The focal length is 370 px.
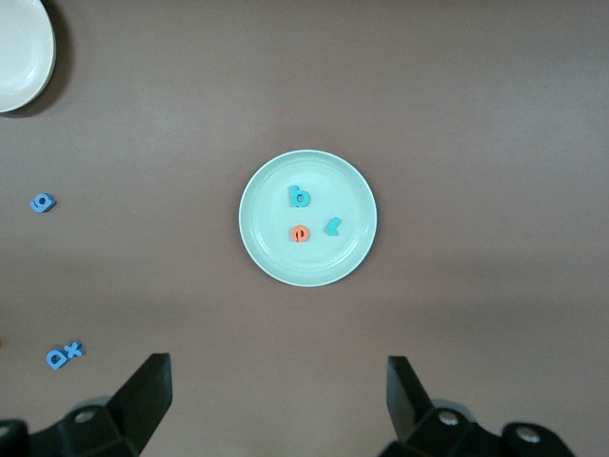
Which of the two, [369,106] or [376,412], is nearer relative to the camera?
[369,106]

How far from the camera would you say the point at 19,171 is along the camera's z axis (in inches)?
22.48

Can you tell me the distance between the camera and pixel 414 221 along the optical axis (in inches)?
21.43

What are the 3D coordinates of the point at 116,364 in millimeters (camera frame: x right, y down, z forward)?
(-316, 223, 607)

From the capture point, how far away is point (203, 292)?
22.86 inches

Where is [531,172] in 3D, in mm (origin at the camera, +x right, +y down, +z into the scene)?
(323, -82, 525)

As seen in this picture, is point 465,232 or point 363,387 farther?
point 363,387

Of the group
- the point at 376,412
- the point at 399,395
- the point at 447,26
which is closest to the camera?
the point at 399,395

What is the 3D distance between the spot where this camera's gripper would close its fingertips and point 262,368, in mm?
462

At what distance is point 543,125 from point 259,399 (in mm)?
598

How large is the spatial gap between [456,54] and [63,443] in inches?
22.81

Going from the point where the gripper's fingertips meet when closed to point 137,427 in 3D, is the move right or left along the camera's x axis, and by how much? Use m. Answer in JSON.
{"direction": "left", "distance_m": 0.045}

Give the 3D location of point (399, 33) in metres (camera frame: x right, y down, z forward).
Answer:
(0.129, -0.274, 0.510)

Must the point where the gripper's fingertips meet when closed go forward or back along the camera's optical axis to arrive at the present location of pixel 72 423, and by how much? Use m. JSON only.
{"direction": "back", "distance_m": 0.062}

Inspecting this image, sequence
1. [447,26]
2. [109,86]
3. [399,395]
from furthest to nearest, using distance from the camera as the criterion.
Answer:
1. [109,86]
2. [447,26]
3. [399,395]

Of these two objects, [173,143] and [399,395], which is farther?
[173,143]

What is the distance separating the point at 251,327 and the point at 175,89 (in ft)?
1.244

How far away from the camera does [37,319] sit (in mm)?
605

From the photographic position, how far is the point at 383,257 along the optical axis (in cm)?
55.4

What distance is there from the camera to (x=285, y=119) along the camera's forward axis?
536mm

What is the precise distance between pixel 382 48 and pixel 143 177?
40.0 centimetres

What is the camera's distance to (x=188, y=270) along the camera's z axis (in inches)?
22.72

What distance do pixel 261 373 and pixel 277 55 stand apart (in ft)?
1.597

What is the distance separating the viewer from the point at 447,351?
567 mm

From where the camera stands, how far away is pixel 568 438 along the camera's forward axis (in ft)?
1.873

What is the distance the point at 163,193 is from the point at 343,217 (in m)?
0.276

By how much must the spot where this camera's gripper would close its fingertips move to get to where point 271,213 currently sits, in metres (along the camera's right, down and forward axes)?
(-0.042, -0.084, 0.387)
